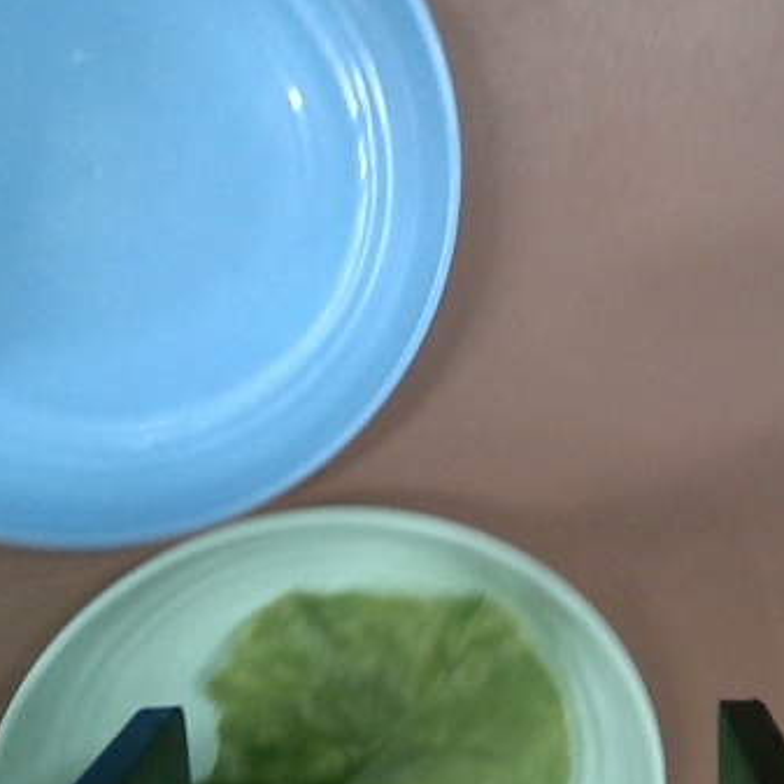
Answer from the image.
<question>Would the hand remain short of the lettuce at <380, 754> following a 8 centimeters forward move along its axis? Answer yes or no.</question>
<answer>Yes.</answer>
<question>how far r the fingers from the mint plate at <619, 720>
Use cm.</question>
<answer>12.7 centimeters.</answer>
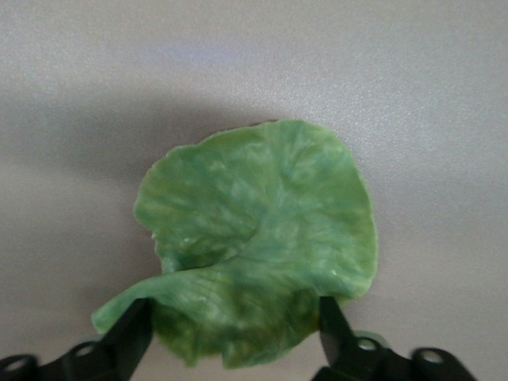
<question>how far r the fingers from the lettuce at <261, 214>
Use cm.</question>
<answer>5.8 centimeters.</answer>
